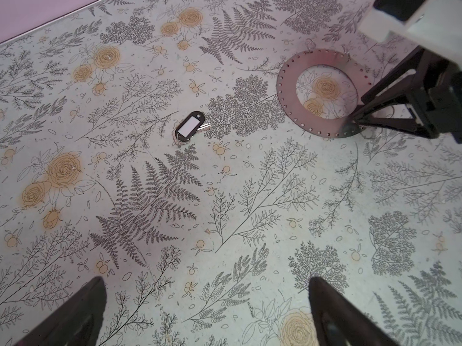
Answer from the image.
1. How far ahead along the tool axis is the black-rimmed white oval tag near <190, 127> from the TCP? Report lengths in centimeters.
21
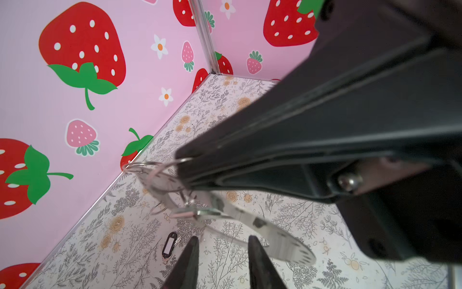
2. How far ahead along the tool axis is the black-rimmed white oval tag near <169, 246> from the TCP? Report lengths in centimeters.
17
